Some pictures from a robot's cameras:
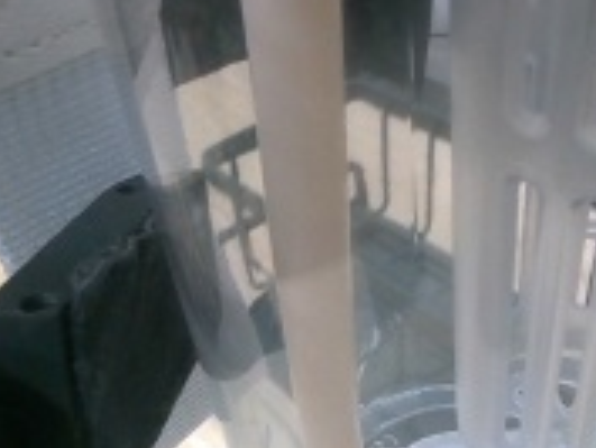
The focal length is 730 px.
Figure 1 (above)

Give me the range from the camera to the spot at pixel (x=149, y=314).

82 mm.

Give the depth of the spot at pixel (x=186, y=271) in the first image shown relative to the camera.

86 mm.

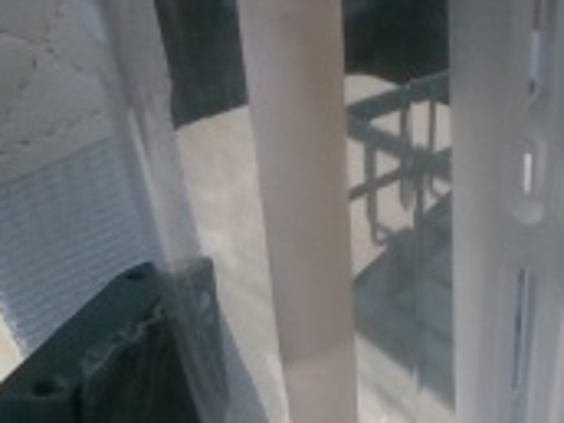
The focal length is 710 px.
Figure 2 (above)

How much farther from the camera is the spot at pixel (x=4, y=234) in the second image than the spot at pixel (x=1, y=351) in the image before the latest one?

25 mm.

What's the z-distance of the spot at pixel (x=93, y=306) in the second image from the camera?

84 mm.

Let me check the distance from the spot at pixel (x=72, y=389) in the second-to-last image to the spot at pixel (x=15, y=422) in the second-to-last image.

6 mm.

